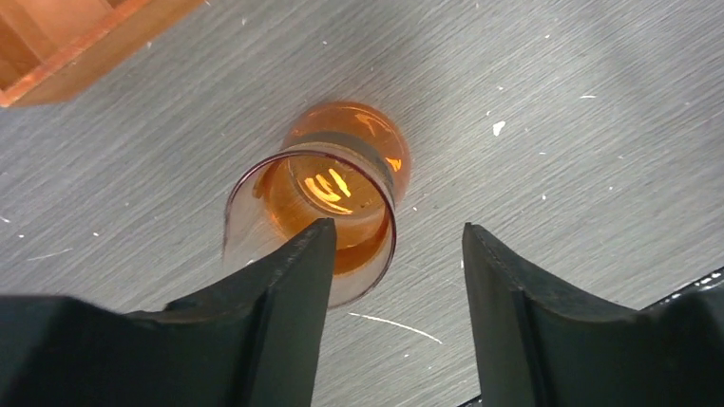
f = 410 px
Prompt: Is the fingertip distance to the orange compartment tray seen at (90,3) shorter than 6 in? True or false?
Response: False.

